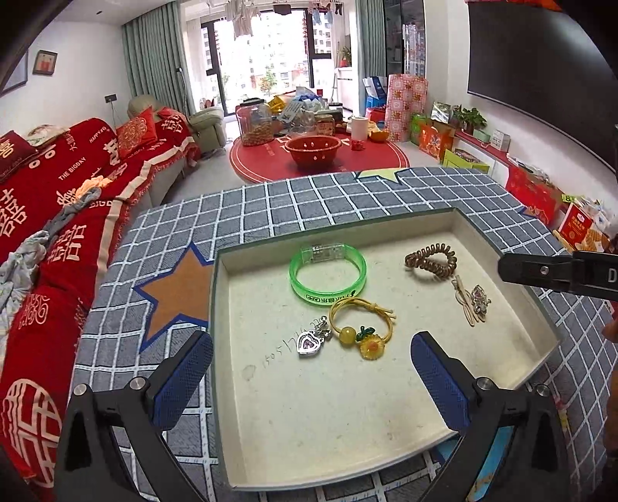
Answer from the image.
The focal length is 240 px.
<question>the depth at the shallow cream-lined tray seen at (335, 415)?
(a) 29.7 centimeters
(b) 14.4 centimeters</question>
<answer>(b)</answer>
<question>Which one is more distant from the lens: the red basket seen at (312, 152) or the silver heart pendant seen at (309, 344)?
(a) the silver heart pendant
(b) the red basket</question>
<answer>(b)</answer>
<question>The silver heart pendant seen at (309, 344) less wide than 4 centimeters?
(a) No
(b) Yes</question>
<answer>(b)</answer>
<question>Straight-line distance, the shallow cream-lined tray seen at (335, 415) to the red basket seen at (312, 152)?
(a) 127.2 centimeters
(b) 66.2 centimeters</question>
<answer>(b)</answer>
